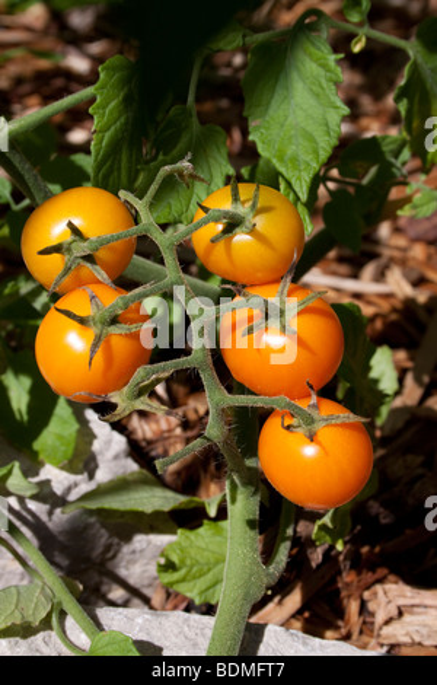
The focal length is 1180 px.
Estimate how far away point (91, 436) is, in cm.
35.3
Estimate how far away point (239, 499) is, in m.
0.313
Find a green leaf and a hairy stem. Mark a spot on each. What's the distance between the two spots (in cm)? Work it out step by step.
Green leaf: pixel (294, 105), depth ≈ 29.9 cm
Hairy stem: pixel (54, 582), depth ≈ 31.4 cm
Difference in the image plane ≈ 13.9 cm
Depth difference = 31.4 - 29.9 = 1.5 cm
Straight-line distance = √(difference in the image plane² + depth difference²) = √(13.9² + 1.5²) = 14.0 cm
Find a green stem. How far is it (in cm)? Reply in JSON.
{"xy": [239, 541], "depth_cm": 31.1}
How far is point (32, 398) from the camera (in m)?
0.344
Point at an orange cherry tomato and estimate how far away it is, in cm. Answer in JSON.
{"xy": [283, 349], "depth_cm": 26.4}
